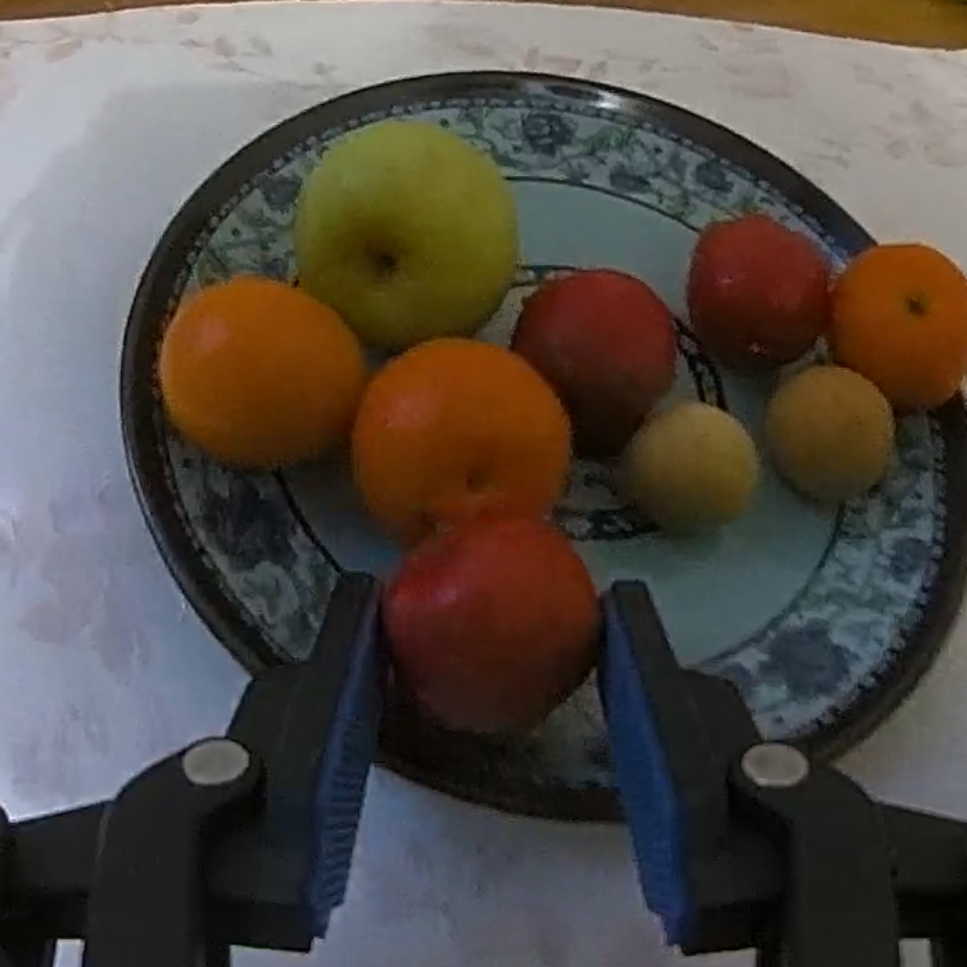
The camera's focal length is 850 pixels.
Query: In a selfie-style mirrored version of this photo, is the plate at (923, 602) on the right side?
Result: No
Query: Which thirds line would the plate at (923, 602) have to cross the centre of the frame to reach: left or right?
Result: Left
